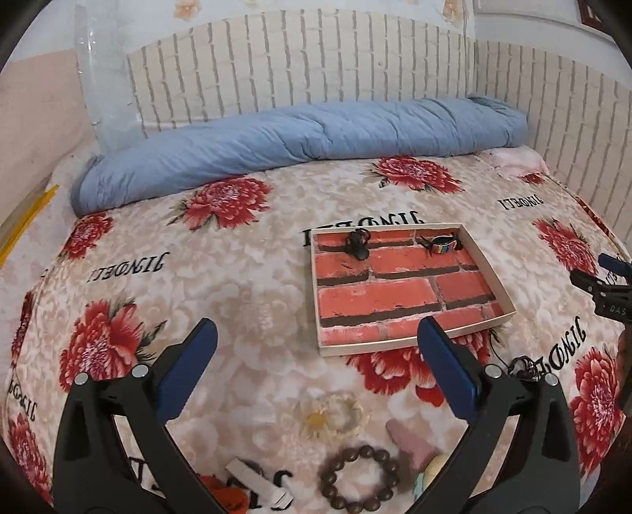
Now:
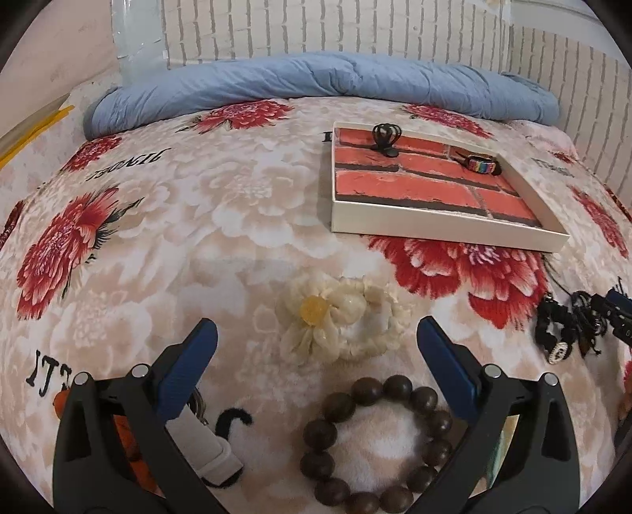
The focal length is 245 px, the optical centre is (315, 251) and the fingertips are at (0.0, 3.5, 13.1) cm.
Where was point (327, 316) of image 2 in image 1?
[324, 423]
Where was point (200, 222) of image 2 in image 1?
[226, 353]
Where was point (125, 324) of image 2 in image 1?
[197, 433]
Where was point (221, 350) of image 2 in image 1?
[266, 443]
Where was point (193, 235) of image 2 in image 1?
[225, 366]
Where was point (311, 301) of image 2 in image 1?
[314, 416]
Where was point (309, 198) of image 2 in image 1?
[300, 323]
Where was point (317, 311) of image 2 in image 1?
[318, 422]
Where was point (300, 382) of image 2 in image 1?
[314, 453]
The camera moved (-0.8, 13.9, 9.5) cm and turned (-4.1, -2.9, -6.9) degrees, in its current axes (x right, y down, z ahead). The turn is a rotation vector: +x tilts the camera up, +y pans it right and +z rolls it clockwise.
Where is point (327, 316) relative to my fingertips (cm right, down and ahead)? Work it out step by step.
Same point in image 1: (324, 423)
Lens distortion: too large to triangulate
Estimated depth ≈ 14.5 cm
Right of the camera = (x - centre x) * depth / focal length = (327 - 315) * 14.5 / 245 = 0.7 cm
Down from the camera = (y - centre y) * depth / focal length = (316 - 251) * 14.5 / 245 = 3.8 cm
Offset = (right, down, depth) - fingertips = (0.7, 3.8, 14.5) - (0.0, 3.5, 13.1) = (0.7, 0.3, 1.4) cm
Between the fingers? maybe
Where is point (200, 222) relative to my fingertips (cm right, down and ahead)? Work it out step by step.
Same point in image 1: (226, 353)
Lens distortion: too large to triangulate
Estimated depth ≈ 23.4 cm
Right of the camera ≈ -12.1 cm
Down from the camera ≈ -3.0 cm
Offset = (right, down, depth) - fingertips = (-12.1, -3.0, 23.4) - (0.0, 3.5, 13.1) = (-12.1, -6.5, 10.3) cm
Between the fingers? no
